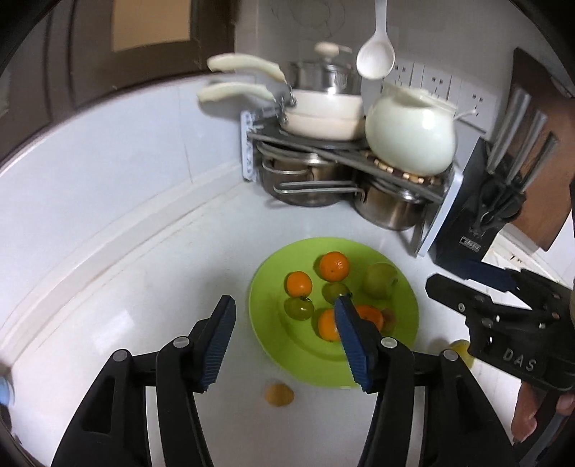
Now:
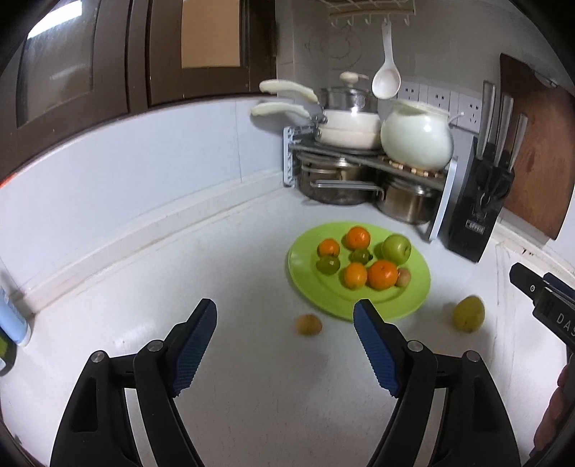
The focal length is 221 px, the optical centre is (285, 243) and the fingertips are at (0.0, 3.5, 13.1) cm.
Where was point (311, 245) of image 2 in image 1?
[278, 274]
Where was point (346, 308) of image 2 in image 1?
[322, 371]
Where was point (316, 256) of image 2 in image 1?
[284, 292]
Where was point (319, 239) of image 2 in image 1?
[287, 268]
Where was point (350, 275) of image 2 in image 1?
[325, 327]
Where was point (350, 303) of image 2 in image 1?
[326, 359]
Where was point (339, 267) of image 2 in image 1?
[312, 311]
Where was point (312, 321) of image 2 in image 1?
[283, 391]
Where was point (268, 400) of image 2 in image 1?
out of view
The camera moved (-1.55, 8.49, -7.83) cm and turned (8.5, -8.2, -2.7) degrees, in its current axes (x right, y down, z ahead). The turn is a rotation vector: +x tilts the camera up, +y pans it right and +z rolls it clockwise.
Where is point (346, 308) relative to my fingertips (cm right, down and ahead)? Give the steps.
Same point in image 1: (322, 371)
Lens distortion: too large to triangulate
Depth ≈ 25.0 cm
Right of the camera ≈ 7.4 cm
Down from the camera ≈ 7.8 cm
Offset = (right, down, depth) − fingertips = (7.4, 7.8, 25.0) − (0.0, 3.5, 13.1) = (7.4, 4.3, 11.9) cm
If I closed now, would that point be between the fingertips? no
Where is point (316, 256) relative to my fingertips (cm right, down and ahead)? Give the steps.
Same point in image 1: (284, 292)
Lens distortion: small
Corrected for the turn = (284, 292) rotated by (-8.5, 8.2, 2.7) degrees = (313, 329)
Disparity in y = 329 − 256 = 73 px
Pixels from centre = 329 − 243 = 86 px
Depth = (focal length × move down − pixels from centre × move ahead) ÷ disparity = (221 × 8.49 − 86 × (-7.83)) ÷ 73 = (1876.29 − (-673.38)) ÷ 73 = 2549.67 ÷ 73 = 34.9 cm
Right of the camera = (x − centre x) × depth ÷ focal length = (316 − 285) × 34.9 ÷ 221 = 4.9 cm
Down from the camera = (y − centre y) × depth ÷ focal length = (256 − 243) × 34.9 ÷ 221 = 2.1 cm
Offset = (right, down, depth) − fingertips = (4.9, 2.1, 34.9) − (0.0, 3.5, 13.1) = (4.9, -1.4, 21.8) cm
If I closed now, would that point be between the fingertips? no
